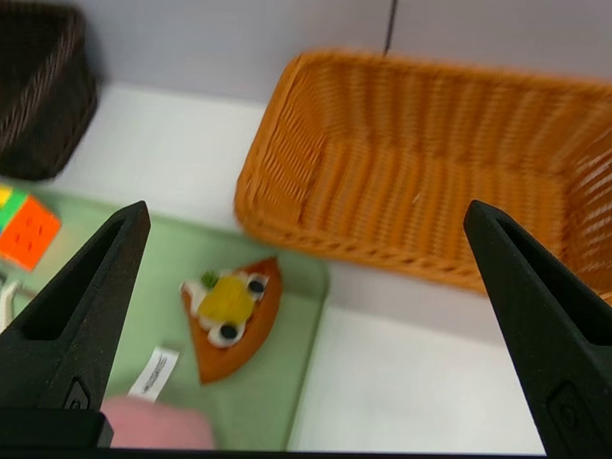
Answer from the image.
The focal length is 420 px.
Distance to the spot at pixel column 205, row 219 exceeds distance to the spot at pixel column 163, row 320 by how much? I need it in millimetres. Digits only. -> 52
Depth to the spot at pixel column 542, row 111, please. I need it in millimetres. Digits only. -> 362
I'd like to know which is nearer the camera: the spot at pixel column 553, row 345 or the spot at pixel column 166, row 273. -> spot at pixel column 553, row 345
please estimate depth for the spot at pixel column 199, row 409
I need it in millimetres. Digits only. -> 313
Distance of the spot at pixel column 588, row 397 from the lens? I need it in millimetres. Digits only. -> 77
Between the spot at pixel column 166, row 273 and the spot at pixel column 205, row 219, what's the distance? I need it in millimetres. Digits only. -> 65
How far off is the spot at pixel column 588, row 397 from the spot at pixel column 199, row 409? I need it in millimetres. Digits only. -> 293
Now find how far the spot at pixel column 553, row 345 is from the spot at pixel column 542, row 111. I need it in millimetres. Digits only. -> 334
